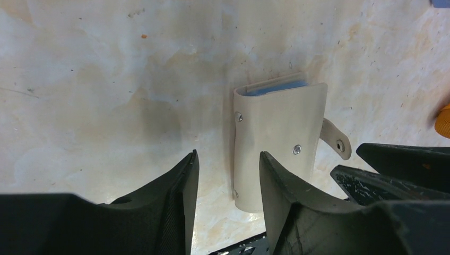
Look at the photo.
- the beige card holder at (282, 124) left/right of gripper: Right
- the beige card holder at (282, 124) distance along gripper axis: 2.9 cm
